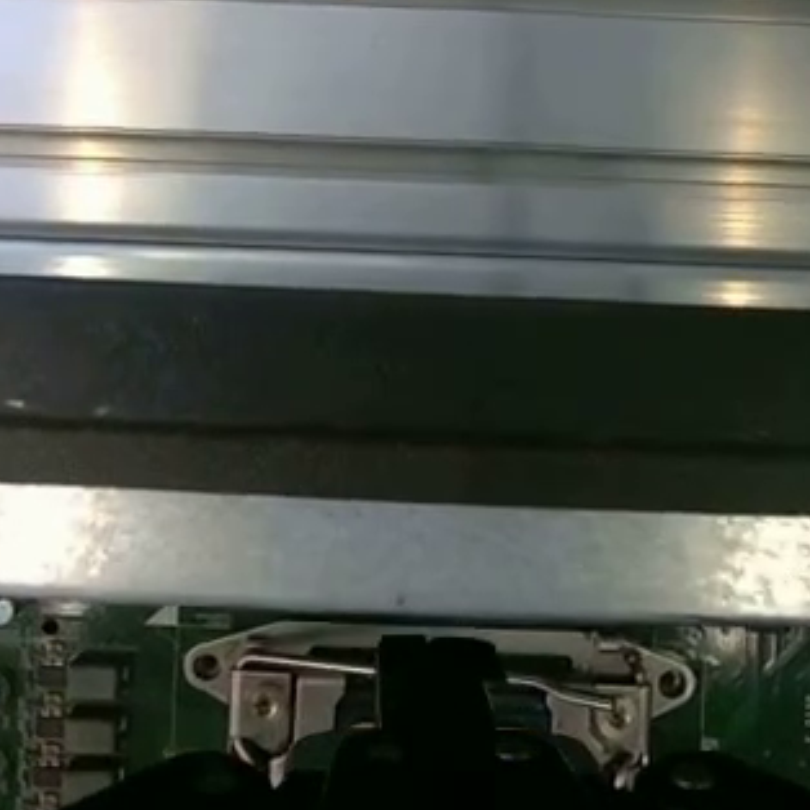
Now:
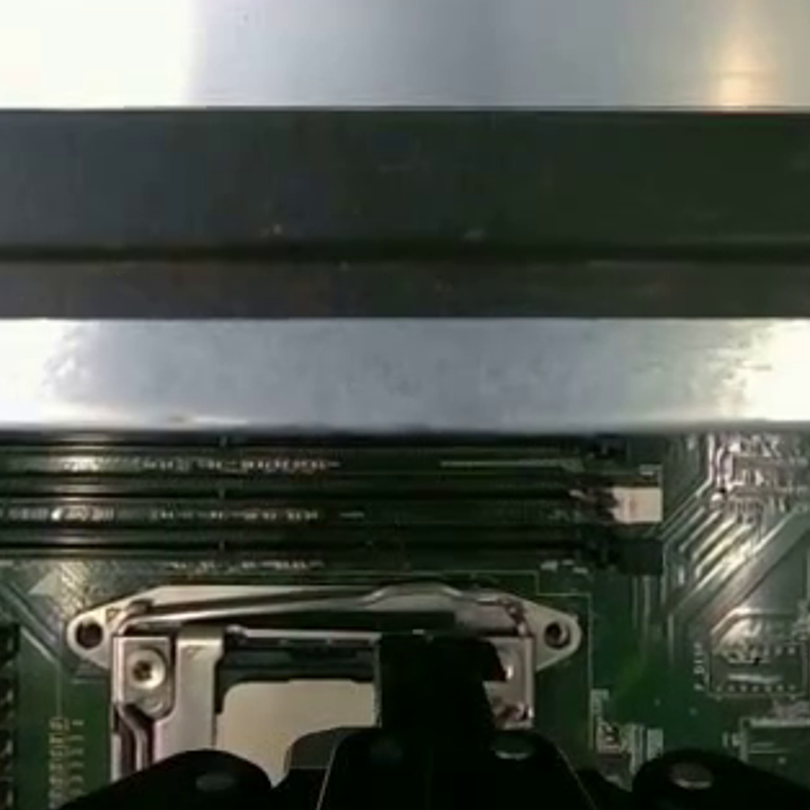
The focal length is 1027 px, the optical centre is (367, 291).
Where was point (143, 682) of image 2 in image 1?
[261, 717]
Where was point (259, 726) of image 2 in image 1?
hidden
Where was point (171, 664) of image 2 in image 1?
[291, 701]
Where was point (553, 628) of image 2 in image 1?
[667, 676]
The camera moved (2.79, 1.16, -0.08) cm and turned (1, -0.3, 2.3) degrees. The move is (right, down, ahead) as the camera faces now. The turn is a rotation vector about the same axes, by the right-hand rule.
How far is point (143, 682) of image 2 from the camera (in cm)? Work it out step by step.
Match in image 1: (261, 717)
Lens distortion: small
With the camera's turn undone = (261, 717) rotated by (-1, 0.3, -2.3) degrees = (283, 742)
Shift in x = 283 − 143 = 140 px
Pixels from centre = 283 − 367 = -84 px
Depth = (focal length × move right − pixels from centre × move ahead) ÷ shift = (1027 × 2.79 − (-84) × (-0.08)) ÷ 140 = (2865.33 − 6.72) ÷ 140 = 2858.61 ÷ 140 = 20.4 cm
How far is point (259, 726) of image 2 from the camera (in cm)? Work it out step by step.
Match in image 1: hidden, so can't triangulate
Estimated depth ≈ 19.9 cm
